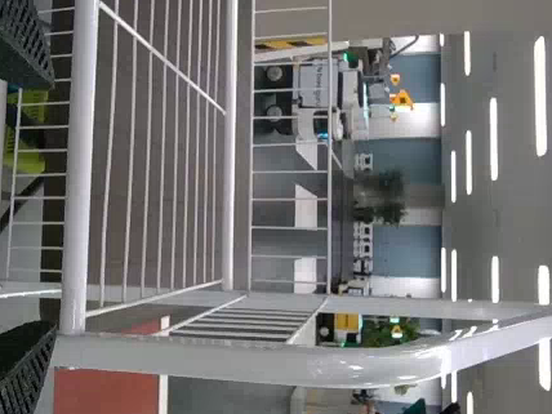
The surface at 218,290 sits forty-nine centimetres from the camera.
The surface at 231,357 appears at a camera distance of twenty-two centimetres.
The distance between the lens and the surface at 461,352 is twenty-five centimetres.
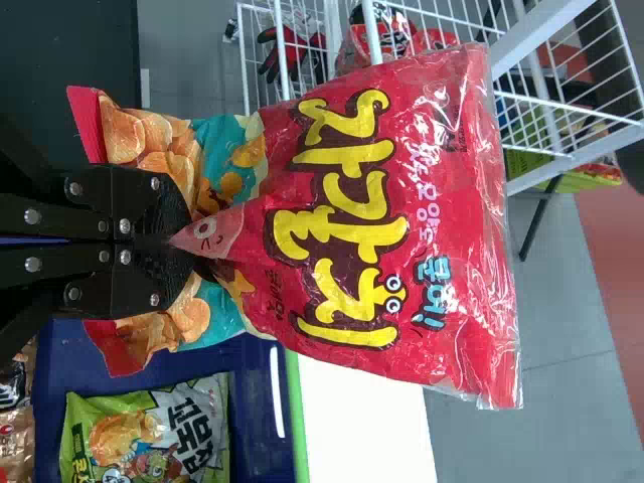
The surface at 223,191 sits nineteen centimetres from the camera.
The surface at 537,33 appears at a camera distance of twenty-four centimetres.
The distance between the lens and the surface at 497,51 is twenty-six centimetres.
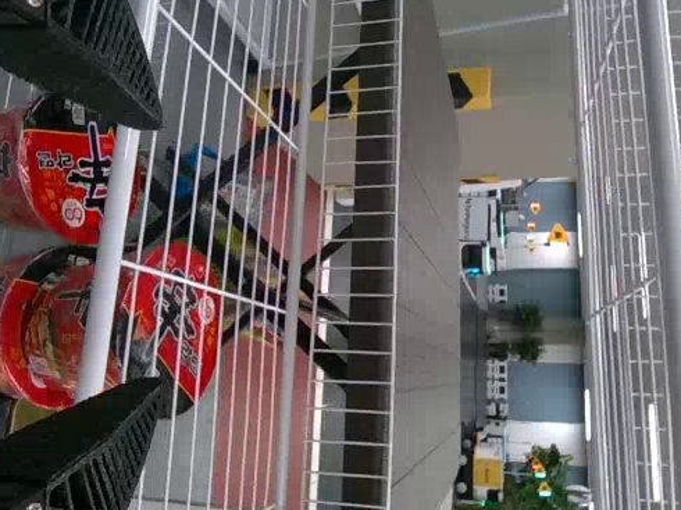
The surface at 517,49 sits one hundred fifty-nine centimetres from the camera.
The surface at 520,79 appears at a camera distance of one hundred fifty-eight centimetres.
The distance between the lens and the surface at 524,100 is one hundred sixty-two centimetres.
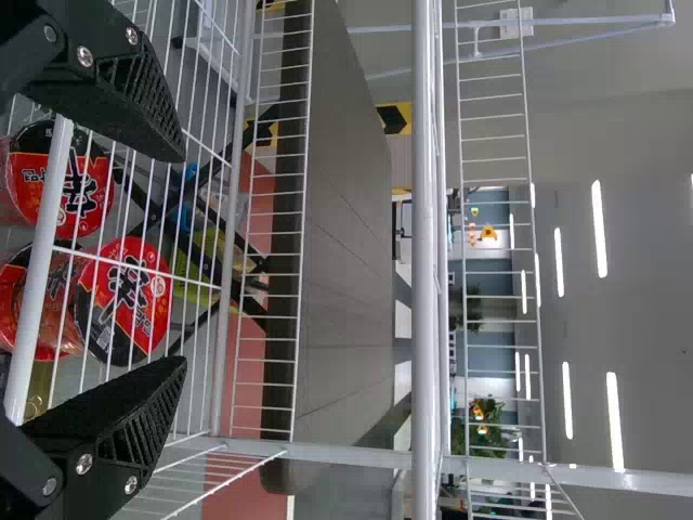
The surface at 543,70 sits one hundred fifty-three centimetres from the camera.
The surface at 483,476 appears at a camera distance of forty-two centimetres.
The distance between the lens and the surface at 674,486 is forty centimetres.
